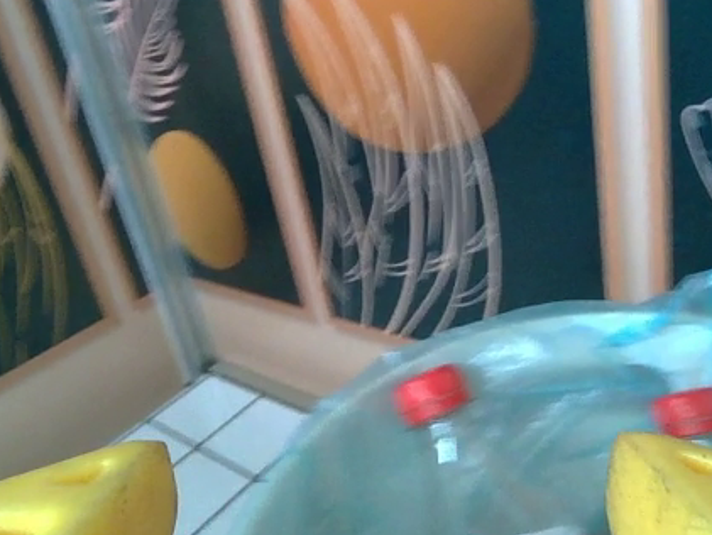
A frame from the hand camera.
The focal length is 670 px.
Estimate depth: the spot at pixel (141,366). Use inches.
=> Estimated at 35.4 in.
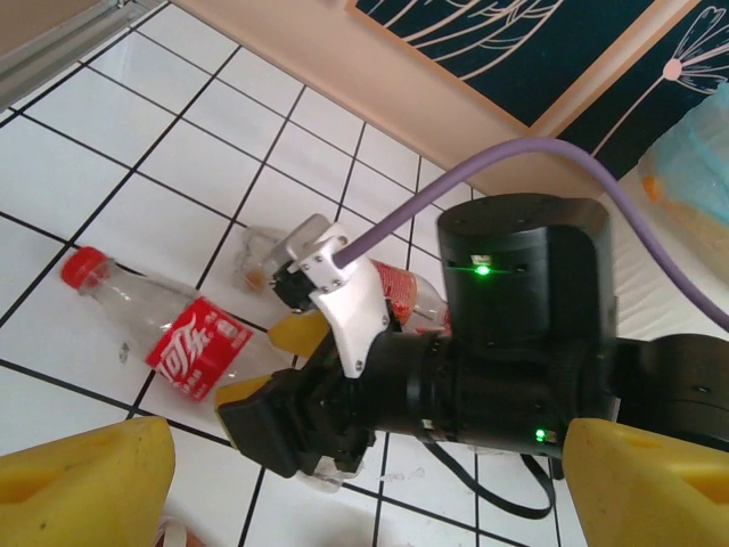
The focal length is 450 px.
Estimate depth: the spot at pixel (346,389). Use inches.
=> Estimated at 9.1 in.
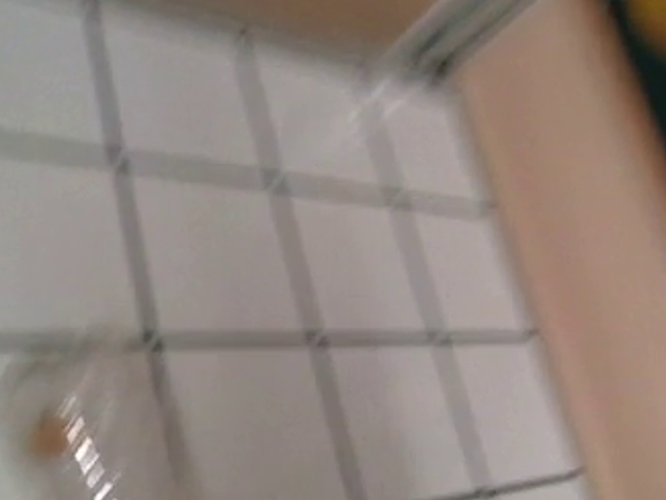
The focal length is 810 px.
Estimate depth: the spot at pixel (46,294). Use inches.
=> Estimated at 14.1 in.
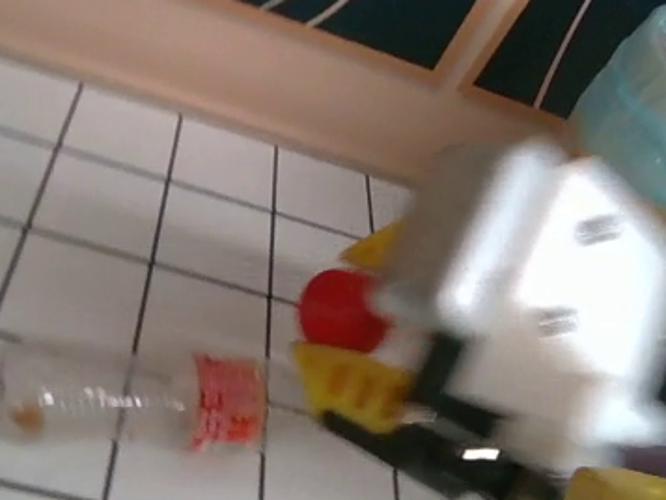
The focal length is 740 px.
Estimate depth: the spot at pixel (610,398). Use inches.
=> Estimated at 6.2 in.
